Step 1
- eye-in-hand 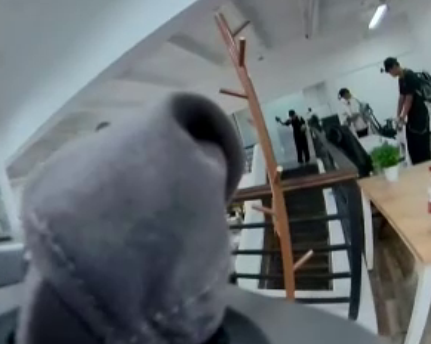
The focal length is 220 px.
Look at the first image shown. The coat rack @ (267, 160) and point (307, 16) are 5.45 m apart.
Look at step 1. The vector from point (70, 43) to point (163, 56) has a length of 3.32 m.
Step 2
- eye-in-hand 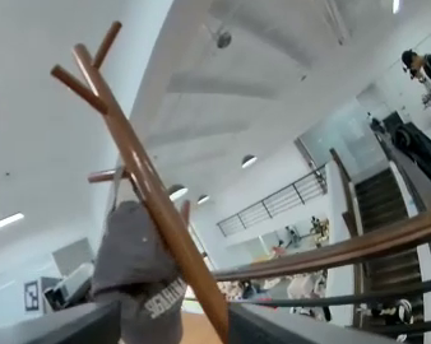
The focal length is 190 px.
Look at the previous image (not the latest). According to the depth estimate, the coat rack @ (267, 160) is 0.76 m from the camera.
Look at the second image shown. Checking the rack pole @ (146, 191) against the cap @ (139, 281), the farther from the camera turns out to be the rack pole.
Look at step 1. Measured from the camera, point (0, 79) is 2.49 m away.
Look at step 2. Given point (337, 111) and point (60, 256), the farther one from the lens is point (337, 111).
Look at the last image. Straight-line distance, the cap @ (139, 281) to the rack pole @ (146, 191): 0.11 m.
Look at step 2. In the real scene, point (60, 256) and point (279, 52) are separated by 6.64 m, point to point.
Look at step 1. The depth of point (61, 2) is 1.64 m.
